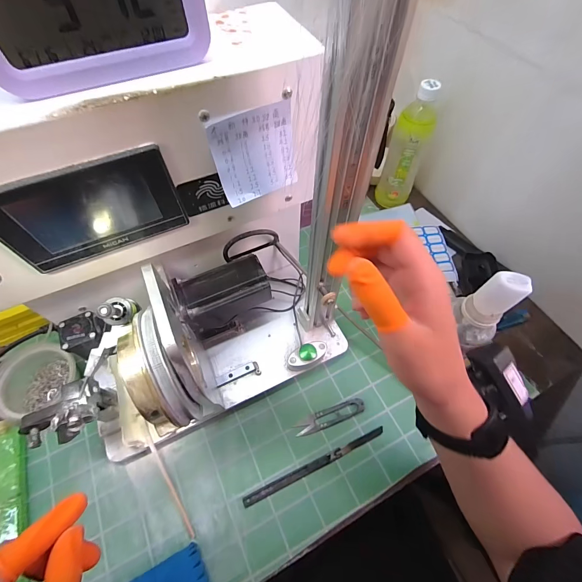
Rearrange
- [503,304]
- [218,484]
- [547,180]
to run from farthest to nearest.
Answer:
[547,180]
[218,484]
[503,304]

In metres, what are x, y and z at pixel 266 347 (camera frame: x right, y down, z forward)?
(-0.035, 0.083, 0.453)

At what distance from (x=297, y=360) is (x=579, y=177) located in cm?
43.7

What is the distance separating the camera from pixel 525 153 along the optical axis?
0.45 m

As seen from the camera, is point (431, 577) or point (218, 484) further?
point (431, 577)

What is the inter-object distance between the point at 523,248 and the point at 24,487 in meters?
0.79

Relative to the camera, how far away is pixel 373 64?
6.55 inches

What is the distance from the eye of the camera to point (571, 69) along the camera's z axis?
1.189ft

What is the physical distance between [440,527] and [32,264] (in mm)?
647

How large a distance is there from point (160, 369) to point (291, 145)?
0.753ft

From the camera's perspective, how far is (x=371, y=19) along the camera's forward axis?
0.502 feet

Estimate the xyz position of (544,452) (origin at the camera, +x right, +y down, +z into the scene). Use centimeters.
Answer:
(44.5, 28.4, 54.1)

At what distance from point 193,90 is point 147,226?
0.12m

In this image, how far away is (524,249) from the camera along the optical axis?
1.652 feet

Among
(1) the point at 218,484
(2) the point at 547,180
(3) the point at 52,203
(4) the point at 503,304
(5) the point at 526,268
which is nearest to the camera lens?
(3) the point at 52,203

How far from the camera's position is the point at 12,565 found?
18.5 cm

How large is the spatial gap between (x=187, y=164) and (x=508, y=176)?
48.6 centimetres

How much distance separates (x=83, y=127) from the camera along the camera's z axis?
20.6 cm

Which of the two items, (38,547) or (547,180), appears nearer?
(38,547)

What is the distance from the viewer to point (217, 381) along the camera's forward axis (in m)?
0.42

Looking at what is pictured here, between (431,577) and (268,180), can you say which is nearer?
(268,180)

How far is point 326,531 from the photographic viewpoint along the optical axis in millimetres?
362

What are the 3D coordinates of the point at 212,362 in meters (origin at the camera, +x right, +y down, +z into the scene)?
(-0.111, 0.102, 0.437)
